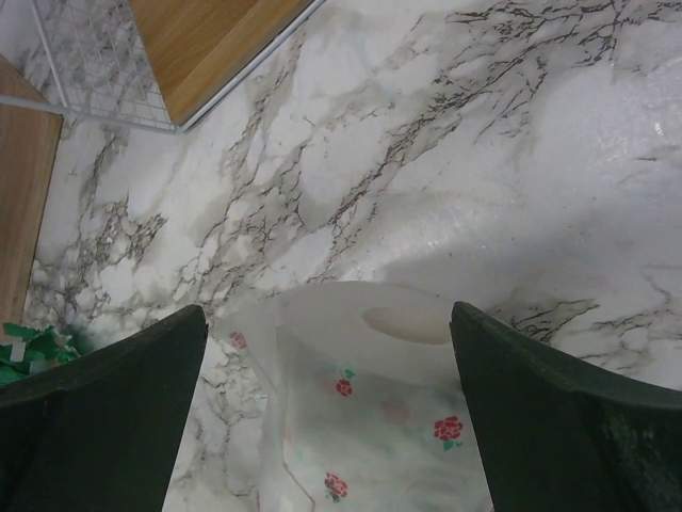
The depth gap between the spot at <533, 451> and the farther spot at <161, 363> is 0.028 m.
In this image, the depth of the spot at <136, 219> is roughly 0.366 m.
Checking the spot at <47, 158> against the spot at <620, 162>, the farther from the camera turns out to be the spot at <47, 158>.
